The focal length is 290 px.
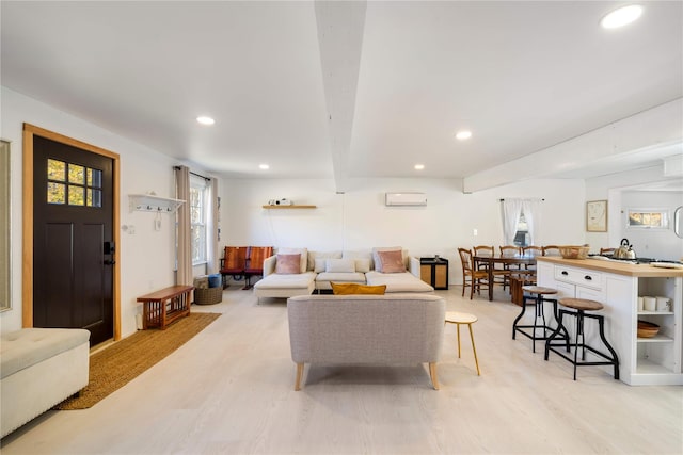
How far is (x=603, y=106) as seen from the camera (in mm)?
2469

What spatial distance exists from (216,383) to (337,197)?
456cm

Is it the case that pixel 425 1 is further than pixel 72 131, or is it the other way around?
pixel 72 131

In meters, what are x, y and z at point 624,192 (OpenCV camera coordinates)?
(5.98, -0.74, 6.09)

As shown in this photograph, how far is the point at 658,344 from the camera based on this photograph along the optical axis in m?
2.53

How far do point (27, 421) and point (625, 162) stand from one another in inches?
297

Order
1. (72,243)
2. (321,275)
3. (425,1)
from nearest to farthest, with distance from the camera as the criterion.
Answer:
(425,1) → (72,243) → (321,275)

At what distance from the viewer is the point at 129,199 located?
348 centimetres

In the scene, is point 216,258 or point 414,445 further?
point 216,258

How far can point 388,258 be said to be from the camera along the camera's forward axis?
564 cm

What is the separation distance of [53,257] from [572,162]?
216 inches

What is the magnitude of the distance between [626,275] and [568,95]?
1564 millimetres

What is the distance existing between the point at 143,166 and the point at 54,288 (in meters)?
1.77

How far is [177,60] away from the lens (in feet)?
5.84

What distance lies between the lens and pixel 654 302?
94.8 inches

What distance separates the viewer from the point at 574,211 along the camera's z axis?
638cm

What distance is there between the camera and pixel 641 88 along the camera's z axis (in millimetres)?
2174

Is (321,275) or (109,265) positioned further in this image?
(321,275)

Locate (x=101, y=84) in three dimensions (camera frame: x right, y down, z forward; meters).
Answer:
(-1.75, -1.04, 2.10)

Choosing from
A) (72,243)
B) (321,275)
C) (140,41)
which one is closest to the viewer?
(140,41)

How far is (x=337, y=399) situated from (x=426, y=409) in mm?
655

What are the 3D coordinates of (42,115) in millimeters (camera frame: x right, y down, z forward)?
(-2563, -959, 2467)

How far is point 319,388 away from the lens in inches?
93.0
